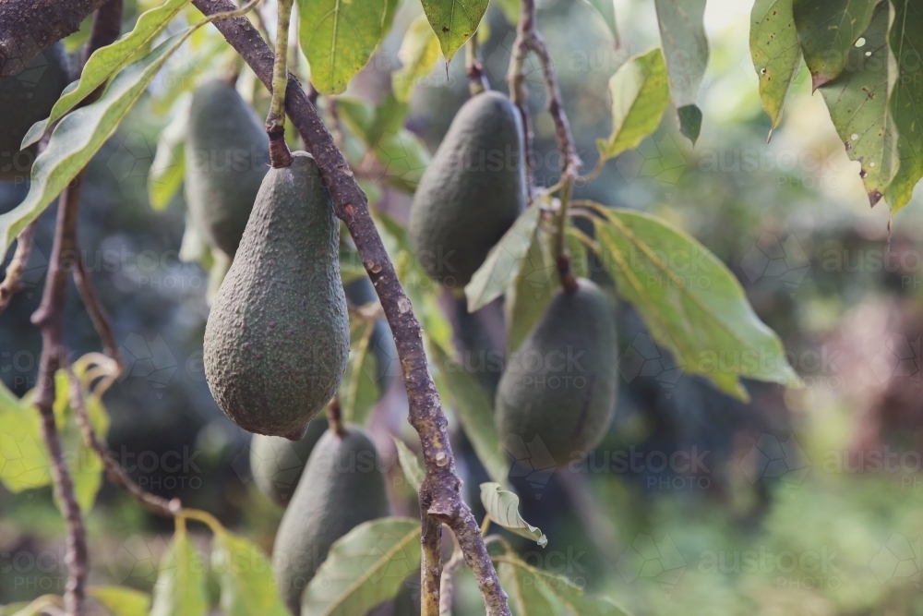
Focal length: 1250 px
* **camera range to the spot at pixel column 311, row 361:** 47.8 centimeters.
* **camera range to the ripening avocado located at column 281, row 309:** 47.8 centimeters.
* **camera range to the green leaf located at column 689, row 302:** 69.7 centimeters.
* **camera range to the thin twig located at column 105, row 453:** 68.6 centimeters.
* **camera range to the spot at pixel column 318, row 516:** 62.3 centimeters.
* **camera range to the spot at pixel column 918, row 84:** 50.0 centimeters.
